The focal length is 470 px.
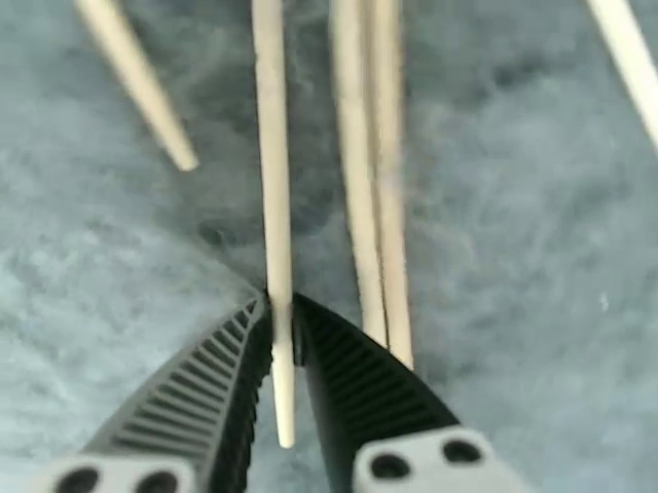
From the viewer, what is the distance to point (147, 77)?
0.100 meters

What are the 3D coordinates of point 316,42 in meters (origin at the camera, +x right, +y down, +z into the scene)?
(-0.001, -0.044, 0.101)

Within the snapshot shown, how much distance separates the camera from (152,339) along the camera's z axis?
0.451 ft

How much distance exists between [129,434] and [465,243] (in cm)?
9.1

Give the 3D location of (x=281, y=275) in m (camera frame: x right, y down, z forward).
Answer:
(-0.011, 0.008, 0.125)

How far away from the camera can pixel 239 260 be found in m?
0.124

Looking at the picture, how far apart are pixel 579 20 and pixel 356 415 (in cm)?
9.3

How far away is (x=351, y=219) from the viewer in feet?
0.398

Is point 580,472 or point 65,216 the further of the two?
point 580,472

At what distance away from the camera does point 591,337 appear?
141 mm

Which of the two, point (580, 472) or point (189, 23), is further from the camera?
point (580, 472)

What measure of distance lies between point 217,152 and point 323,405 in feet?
0.201

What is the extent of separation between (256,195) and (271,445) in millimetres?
94

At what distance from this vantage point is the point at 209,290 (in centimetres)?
12.9

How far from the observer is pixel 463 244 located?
0.125m

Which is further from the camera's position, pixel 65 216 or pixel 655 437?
pixel 655 437

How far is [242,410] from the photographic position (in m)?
0.094

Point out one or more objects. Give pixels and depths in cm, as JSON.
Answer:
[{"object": "single chopstick", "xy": [269, 154], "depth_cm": 11.0}]
